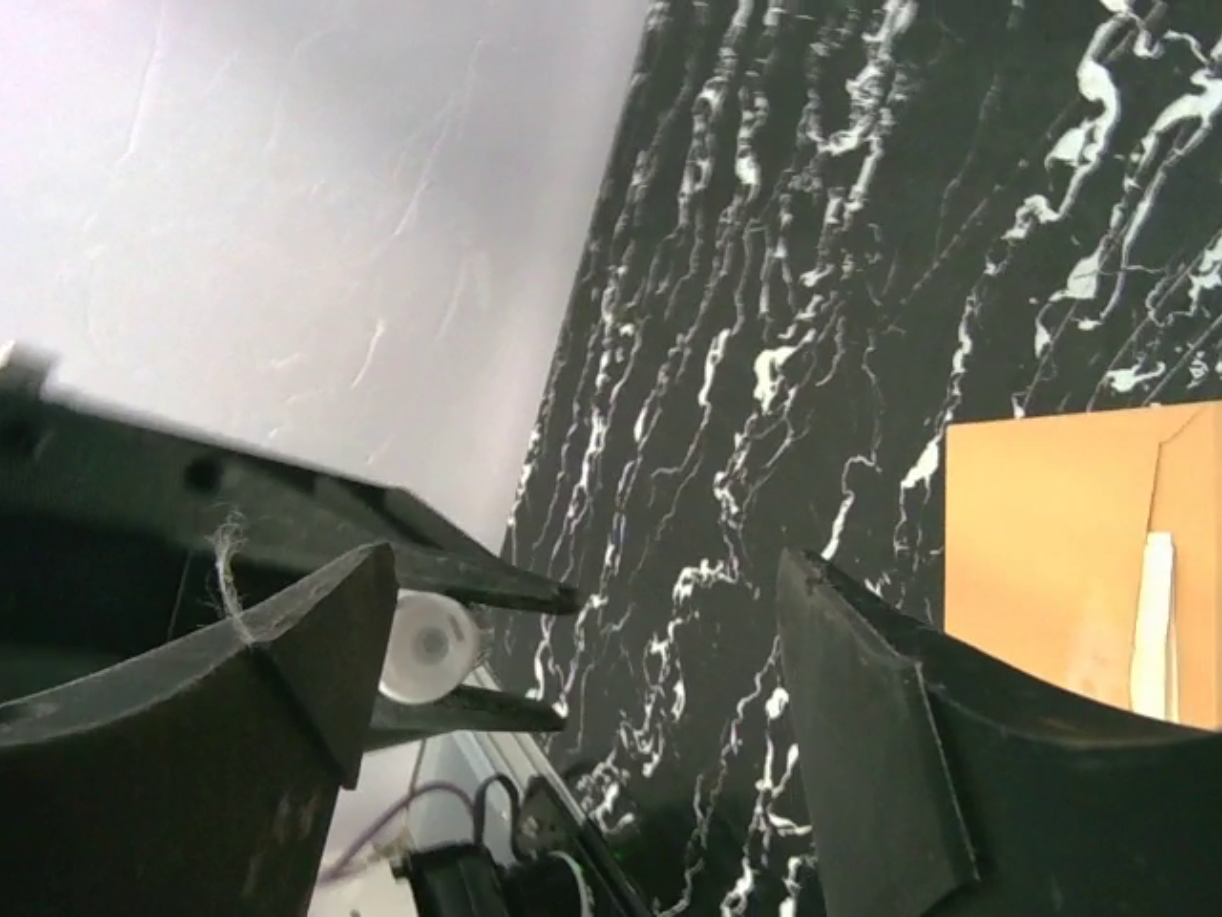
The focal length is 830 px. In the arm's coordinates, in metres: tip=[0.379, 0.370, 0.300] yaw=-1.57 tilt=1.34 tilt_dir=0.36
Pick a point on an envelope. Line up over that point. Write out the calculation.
Envelope: pixel (1072, 482)
Where the gripper would land: (1216, 624)
Error right in the picture ~ -0.041 m
Error up in the picture ~ 0.062 m
Picture right, in the arm's axes = (cos(yaw), sin(yaw)) = (cos(-1.57), sin(-1.57)) = (0.001, -1.000)
Picture up, in the arm's axes = (-sin(yaw), cos(yaw)) = (1.000, 0.001)
Move = error right * picture right + error up * picture up = -0.041 * (0.001, -1.000) + 0.062 * (1.000, 0.001) = (0.062, 0.041) m
Goal = tip + move = (0.379, 0.370) + (0.062, 0.041) = (0.441, 0.411) m
Length of the move = sqrt(0.062**2 + 0.041**2) = 0.074 m
Already lined up (within 0.02 m)? 0.074 >= 0.02, so no
